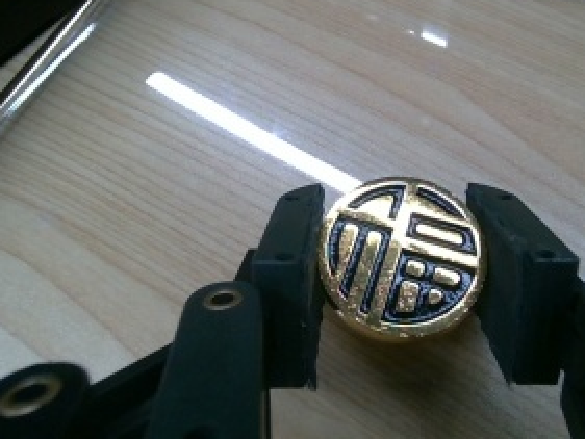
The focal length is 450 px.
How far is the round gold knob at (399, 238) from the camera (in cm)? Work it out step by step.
True size ≈ 3.0 cm
Edge pixels: (390, 177), (414, 335)
Apparent size = √((414 − 390)² + (335 − 177)²) = 160 px
Distance = focal length × true size / apparent size = 450 × 3.0 / 160 = 8.4 cm
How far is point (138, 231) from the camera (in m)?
0.121
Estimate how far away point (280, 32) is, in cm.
15.4
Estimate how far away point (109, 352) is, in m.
0.107
